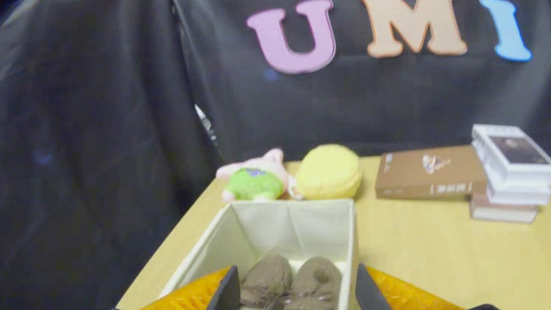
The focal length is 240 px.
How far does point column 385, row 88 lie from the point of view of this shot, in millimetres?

743 mm

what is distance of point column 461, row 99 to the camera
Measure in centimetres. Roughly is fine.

64 cm

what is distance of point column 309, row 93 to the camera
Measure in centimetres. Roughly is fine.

86 cm

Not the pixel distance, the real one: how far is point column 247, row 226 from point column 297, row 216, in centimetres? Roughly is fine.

10 cm

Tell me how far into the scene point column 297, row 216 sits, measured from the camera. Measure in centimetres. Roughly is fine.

36 cm

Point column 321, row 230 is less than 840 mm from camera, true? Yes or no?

yes

